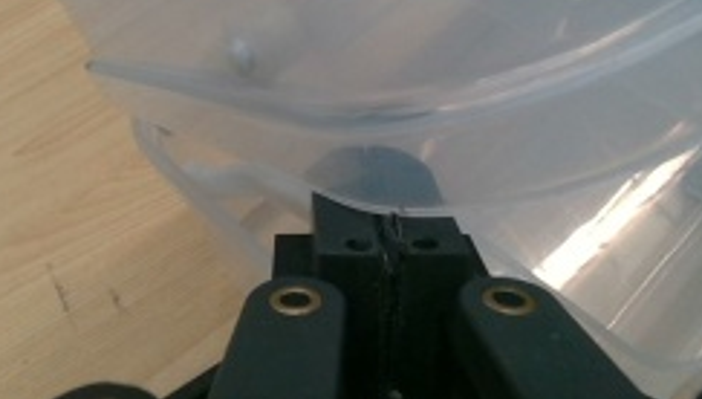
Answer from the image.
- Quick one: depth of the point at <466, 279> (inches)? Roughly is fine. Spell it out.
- three inches
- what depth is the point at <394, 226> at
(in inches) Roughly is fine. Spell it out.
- four inches
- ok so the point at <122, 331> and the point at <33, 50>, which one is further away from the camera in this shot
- the point at <33, 50>
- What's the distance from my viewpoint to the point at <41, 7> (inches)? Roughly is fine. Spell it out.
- sixteen inches
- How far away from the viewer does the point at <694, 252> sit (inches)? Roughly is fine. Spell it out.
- ten inches
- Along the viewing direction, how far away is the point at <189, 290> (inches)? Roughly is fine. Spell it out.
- eleven inches
